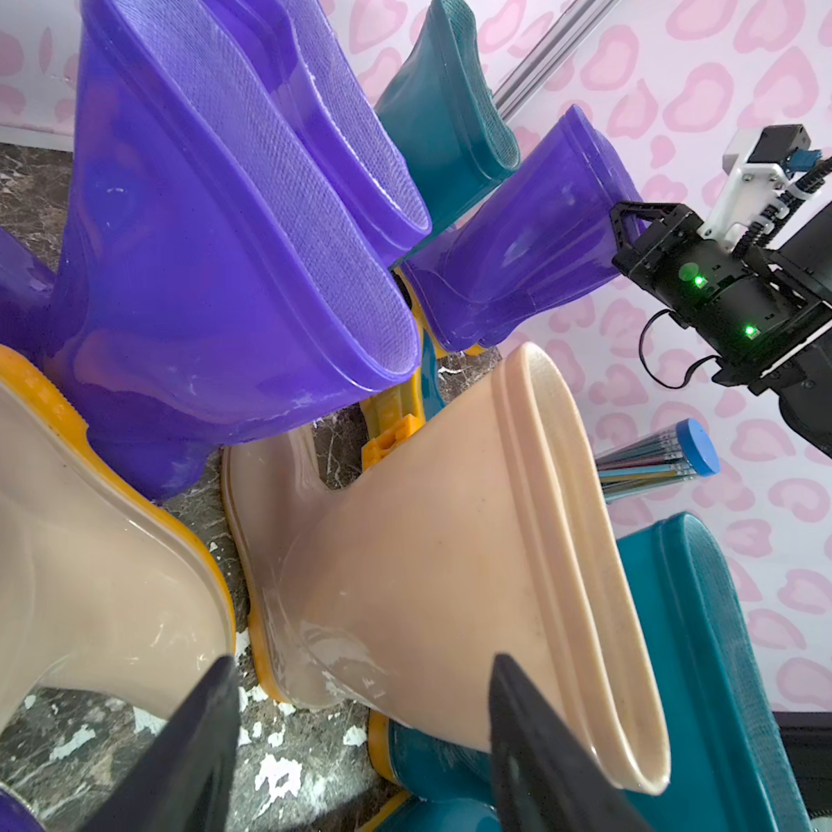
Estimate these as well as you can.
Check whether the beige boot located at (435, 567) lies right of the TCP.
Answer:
yep
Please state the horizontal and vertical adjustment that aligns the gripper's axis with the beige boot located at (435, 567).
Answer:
right by 0.035 m, then down by 0.072 m
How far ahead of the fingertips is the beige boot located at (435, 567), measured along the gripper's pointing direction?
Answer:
0.104 m
